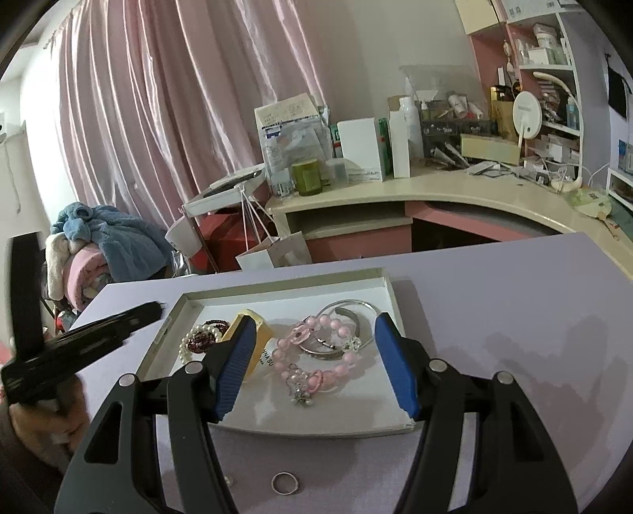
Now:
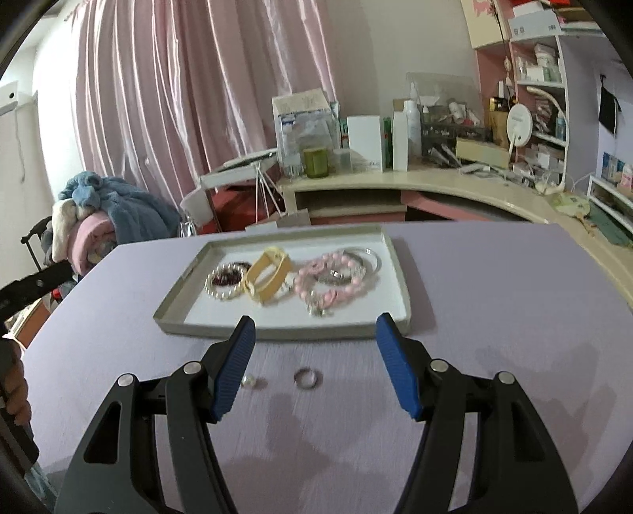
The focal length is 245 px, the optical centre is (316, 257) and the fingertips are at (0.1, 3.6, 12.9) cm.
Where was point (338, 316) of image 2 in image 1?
[326, 409]
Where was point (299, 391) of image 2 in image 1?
[280, 497]
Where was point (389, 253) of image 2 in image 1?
[390, 301]
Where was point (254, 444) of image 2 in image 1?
out of view
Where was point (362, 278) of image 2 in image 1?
[357, 349]
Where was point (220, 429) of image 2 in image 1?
out of view
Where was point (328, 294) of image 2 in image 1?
[313, 378]
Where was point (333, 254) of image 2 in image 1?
[321, 317]
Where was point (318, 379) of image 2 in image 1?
[300, 485]
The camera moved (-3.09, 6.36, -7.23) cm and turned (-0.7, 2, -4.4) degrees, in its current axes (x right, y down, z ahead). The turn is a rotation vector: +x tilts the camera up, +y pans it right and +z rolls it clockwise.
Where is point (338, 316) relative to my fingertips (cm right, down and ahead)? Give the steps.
Same point in image 1: (326, 409)
Lens distortion: too large to triangulate
Depth ~ 25.9 cm
Right of the camera ~ 2.4 cm
Down from the camera ~ 6.4 cm
Offset = (right, down, depth) - fingertips = (2.4, 6.4, 25.9) - (0.1, 3.6, 12.9) = (2.3, 2.8, 13.0) cm
Between the fingers? no
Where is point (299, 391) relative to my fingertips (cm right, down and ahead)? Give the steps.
Same point in image 1: (280, 497)
Lens distortion: too large to triangulate
Depth ~ 19.0 cm
Right of the camera ~ -1.4 cm
Down from the camera ~ 11.7 cm
Offset = (right, down, depth) - fingertips = (-1.4, 11.7, 19.0) - (0.1, 3.6, 12.9) = (-1.5, 8.1, 6.1) cm
Between the fingers? no
